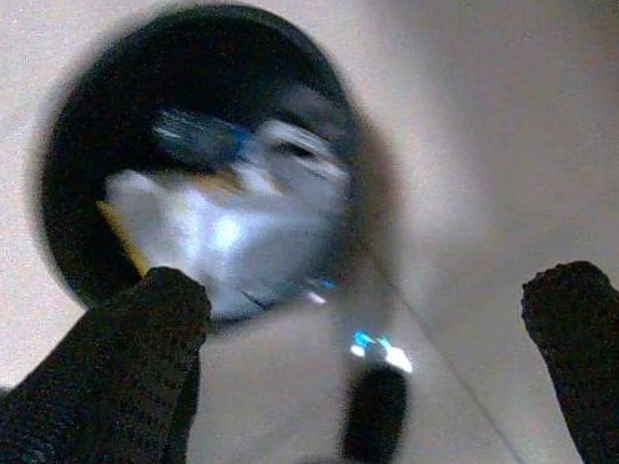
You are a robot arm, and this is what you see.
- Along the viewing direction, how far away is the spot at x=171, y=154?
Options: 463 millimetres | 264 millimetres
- 463 millimetres
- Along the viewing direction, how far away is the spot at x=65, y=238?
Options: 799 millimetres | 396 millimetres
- 396 millimetres
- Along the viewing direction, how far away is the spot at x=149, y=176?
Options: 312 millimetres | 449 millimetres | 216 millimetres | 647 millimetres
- 449 millimetres
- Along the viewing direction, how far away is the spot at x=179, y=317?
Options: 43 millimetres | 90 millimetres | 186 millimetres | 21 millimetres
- 90 millimetres
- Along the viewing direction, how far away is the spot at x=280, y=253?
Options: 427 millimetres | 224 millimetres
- 427 millimetres
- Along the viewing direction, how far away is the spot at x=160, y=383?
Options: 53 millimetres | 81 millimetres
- 81 millimetres
